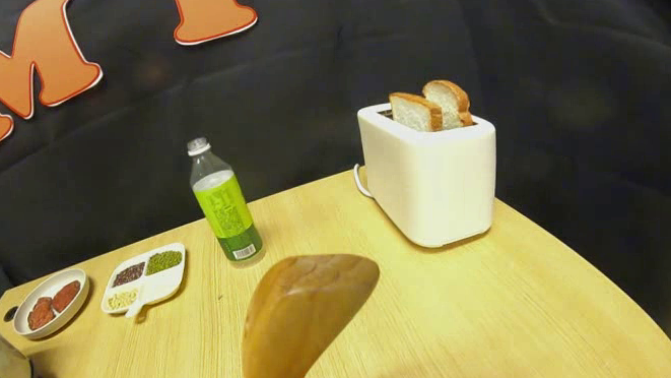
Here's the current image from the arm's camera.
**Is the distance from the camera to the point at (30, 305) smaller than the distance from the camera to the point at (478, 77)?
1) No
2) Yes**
2

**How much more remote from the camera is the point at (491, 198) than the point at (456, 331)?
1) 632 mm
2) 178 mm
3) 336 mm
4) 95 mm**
4

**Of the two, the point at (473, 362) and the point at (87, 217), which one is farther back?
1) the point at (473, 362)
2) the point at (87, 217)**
2

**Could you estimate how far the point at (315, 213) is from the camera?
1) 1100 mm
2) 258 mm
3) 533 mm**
3

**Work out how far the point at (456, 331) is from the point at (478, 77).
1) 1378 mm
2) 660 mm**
2

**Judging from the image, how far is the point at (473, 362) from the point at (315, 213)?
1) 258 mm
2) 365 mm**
2

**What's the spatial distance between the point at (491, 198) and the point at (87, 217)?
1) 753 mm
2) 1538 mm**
1

